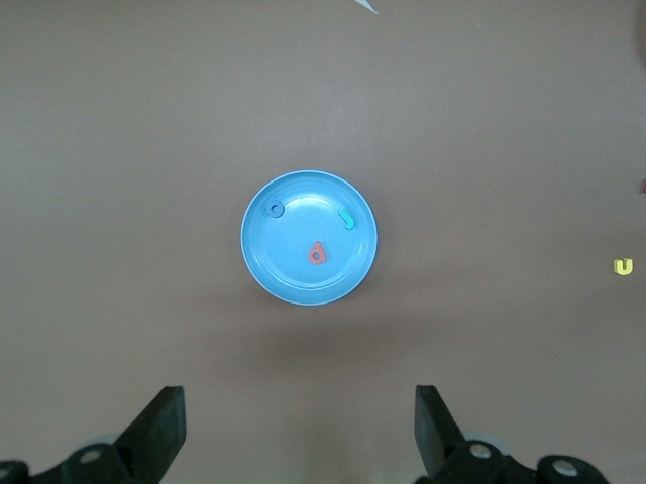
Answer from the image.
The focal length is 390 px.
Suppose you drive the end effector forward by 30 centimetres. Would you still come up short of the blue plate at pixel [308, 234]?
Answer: Yes
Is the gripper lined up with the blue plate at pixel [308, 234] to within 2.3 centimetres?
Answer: No
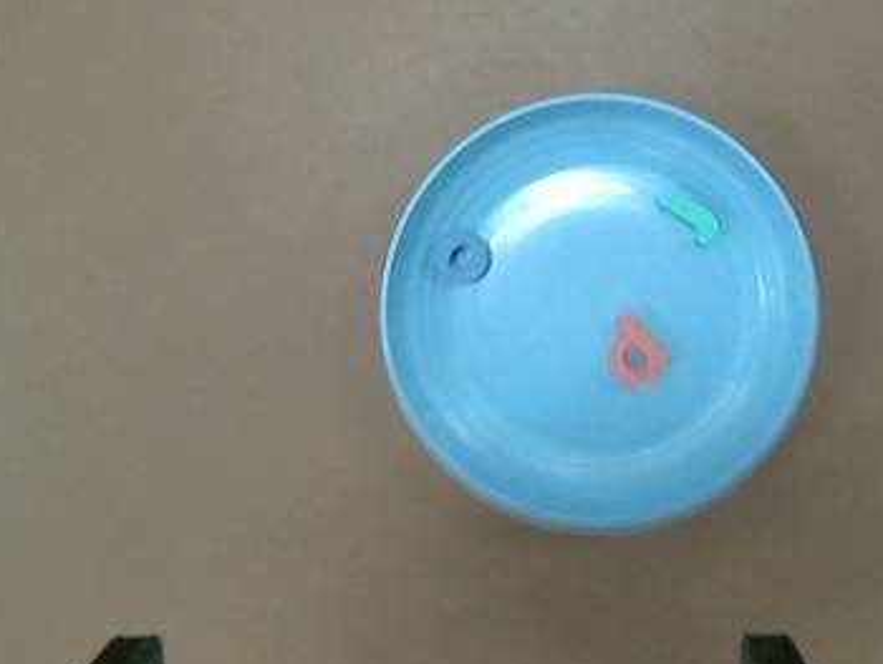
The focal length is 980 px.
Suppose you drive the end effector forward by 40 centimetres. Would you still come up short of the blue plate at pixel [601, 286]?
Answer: No
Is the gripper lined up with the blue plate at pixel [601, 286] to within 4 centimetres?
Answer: No
